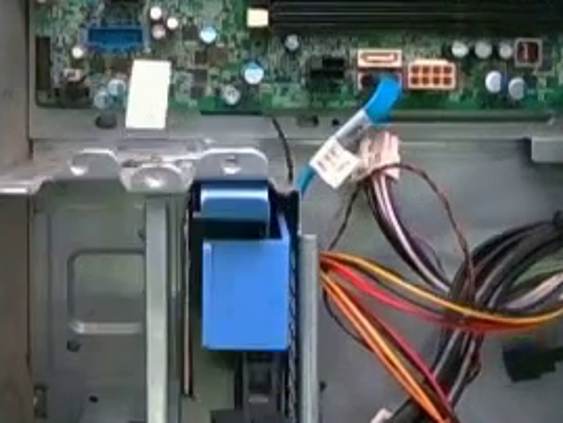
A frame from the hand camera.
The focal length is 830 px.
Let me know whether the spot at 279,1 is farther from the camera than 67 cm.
No
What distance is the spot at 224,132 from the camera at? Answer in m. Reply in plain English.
The depth of the spot at 224,132 is 0.342 m.
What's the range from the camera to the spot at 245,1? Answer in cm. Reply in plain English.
The distance from the camera to the spot at 245,1 is 32.9 cm.
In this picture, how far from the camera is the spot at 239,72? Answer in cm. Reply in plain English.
The estimated depth of the spot at 239,72 from the camera is 33.3 cm.
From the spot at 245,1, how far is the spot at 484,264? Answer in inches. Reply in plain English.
The spot at 245,1 and the spot at 484,264 are 5.4 in apart.
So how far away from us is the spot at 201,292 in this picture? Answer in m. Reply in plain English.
The spot at 201,292 appears at a camera distance of 0.202 m.
